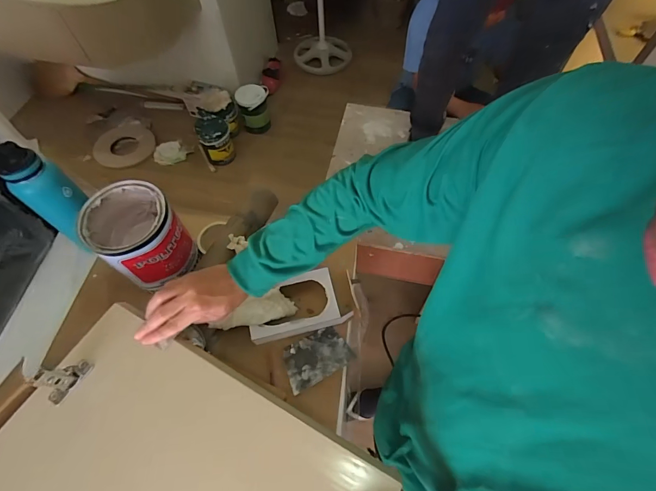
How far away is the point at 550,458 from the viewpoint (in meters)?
0.264

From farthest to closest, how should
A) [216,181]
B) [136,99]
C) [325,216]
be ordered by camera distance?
[136,99]
[216,181]
[325,216]

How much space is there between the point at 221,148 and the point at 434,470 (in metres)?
1.834

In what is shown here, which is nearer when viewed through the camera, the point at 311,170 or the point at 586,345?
the point at 586,345

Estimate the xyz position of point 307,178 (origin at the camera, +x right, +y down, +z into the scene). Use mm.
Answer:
(-116, -396, 2103)

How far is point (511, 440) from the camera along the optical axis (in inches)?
12.17

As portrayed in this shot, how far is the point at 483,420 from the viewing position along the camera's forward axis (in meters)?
0.352

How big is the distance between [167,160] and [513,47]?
1858mm

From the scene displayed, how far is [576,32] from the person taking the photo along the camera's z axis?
2.445ft

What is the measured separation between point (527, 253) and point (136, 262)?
66.4 centimetres

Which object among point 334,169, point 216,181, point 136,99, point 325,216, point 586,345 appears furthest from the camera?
point 136,99

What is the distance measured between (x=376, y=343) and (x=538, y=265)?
1315mm

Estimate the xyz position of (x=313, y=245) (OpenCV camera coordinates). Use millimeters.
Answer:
(-21, 1, 537)

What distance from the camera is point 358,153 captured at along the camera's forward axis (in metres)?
1.266

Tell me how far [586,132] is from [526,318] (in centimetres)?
14.3

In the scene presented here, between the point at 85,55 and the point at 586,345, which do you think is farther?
the point at 85,55

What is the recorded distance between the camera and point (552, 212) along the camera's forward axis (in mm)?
249

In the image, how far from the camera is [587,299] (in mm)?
224

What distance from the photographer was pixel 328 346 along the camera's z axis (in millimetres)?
743

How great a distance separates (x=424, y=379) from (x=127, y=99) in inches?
98.86

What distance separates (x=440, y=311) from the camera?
44.3 cm

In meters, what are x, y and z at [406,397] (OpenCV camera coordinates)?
(0.133, 0.259, 0.586)

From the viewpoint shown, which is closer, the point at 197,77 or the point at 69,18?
the point at 69,18
